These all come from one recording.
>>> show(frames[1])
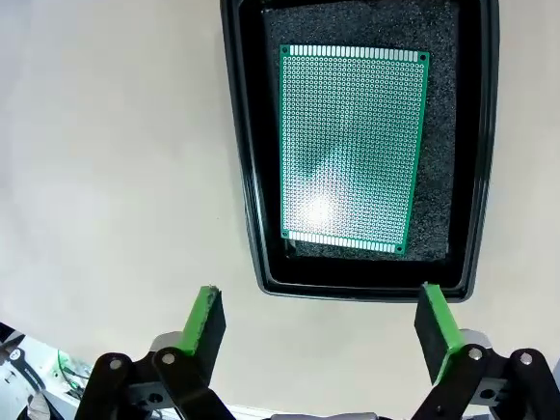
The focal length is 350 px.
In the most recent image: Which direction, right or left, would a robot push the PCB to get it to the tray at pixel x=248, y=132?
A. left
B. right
A
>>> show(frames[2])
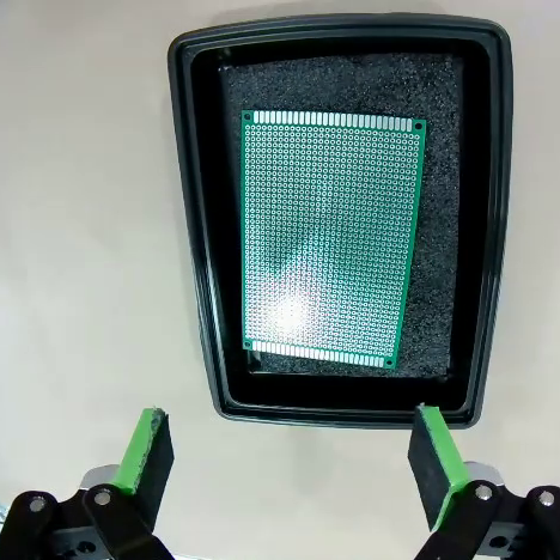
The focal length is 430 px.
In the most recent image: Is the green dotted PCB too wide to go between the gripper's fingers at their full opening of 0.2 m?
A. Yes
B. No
B
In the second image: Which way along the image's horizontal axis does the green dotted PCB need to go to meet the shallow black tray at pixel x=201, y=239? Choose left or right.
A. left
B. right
A
